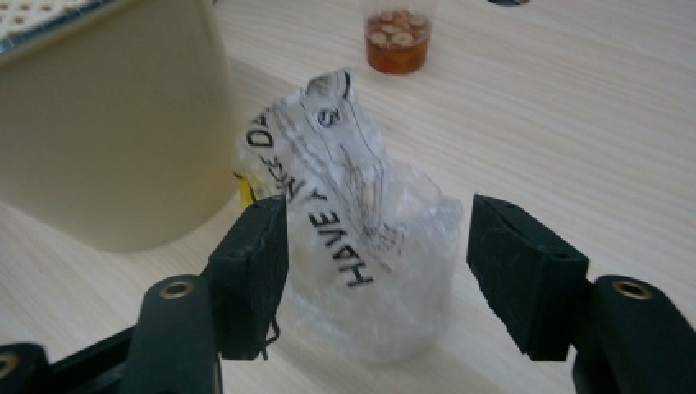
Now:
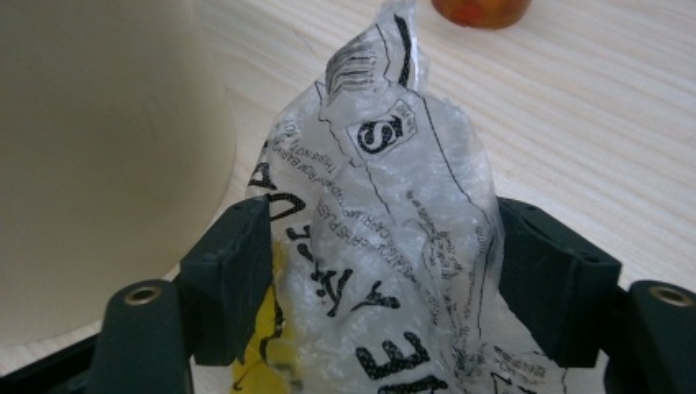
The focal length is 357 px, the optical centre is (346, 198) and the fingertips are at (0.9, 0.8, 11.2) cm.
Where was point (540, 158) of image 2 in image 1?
[426, 143]
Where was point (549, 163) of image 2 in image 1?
[430, 146]
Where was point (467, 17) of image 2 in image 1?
[387, 68]
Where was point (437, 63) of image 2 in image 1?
[367, 95]
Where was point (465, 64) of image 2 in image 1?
[384, 94]
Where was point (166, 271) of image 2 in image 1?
[204, 219]
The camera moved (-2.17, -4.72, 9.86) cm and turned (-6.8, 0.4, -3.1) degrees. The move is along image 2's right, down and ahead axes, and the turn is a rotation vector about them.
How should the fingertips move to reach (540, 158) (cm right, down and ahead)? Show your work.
In image 1: (426, 143)
Lens distortion: small
With the camera's turn undone = (426, 143) rotated by (6.8, -0.4, 3.1) degrees = (429, 103)
Parallax in x = 429 - 540 = -111 px
Pixels from centre = 429 - 346 = 83 px
Depth = (focal length × move right - pixels from centre × move ahead) / parallax = (357 × (-2.17) - 83 × 9.86) / (-111) = (-774.69 - 818.38) / (-111) = -1593.07 / (-111) = 14.4 cm
Right of the camera = (x - centre x) × depth / focal length = (540 - 346) × 14.4 / 357 = 7.8 cm
Down from the camera = (y - centre y) × depth / focal length = (158 - 198) × 14.4 / 357 = -1.6 cm
Offset = (right, down, depth) - fingertips = (7.8, -1.6, 14.4) - (0.9, 0.8, 11.2) = (6.9, -2.4, 3.2) cm
If I closed now, would that point be between the fingertips? no
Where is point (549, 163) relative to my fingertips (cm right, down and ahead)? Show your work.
In image 1: (430, 146)
Lens distortion: small
With the camera's turn undone = (430, 146) rotated by (6.8, -0.4, 3.1) degrees = (433, 107)
Parallax in x = 433 - 549 = -116 px
Pixels from centre = 433 - 346 = 87 px
Depth = (focal length × move right - pixels from centre × move ahead) / parallax = (357 × (-2.17) - 87 × 9.86) / (-116) = (-774.69 - 857.82) / (-116) = -1632.51 / (-116) = 14.1 cm
Right of the camera = (x - centre x) × depth / focal length = (549 - 346) × 14.1 / 357 = 8.0 cm
Down from the camera = (y - centre y) × depth / focal length = (163 - 198) × 14.1 / 357 = -1.4 cm
Offset = (right, down, depth) - fingertips = (8.0, -1.4, 14.1) - (0.9, 0.8, 11.2) = (7.1, -2.2, 2.9) cm
If I closed now, would that point be between the fingertips? no
